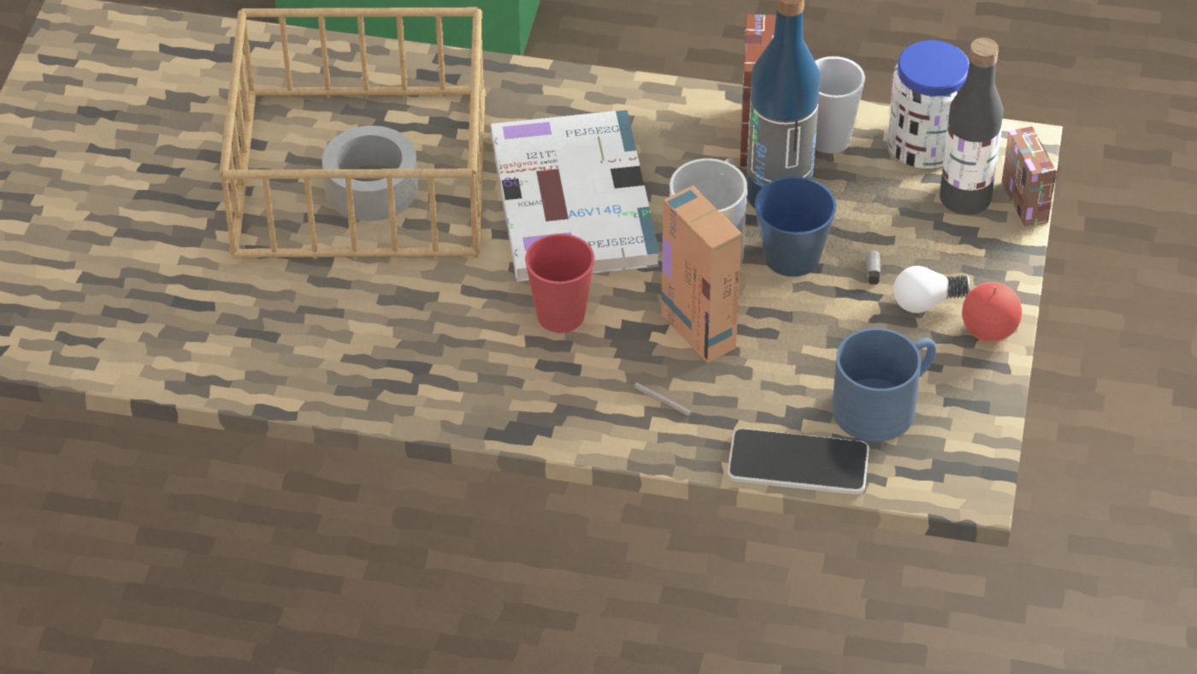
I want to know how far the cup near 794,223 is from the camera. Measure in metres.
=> 3.31
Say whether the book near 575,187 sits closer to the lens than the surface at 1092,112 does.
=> Yep
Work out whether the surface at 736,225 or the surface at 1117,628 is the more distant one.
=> surface at 1117,628
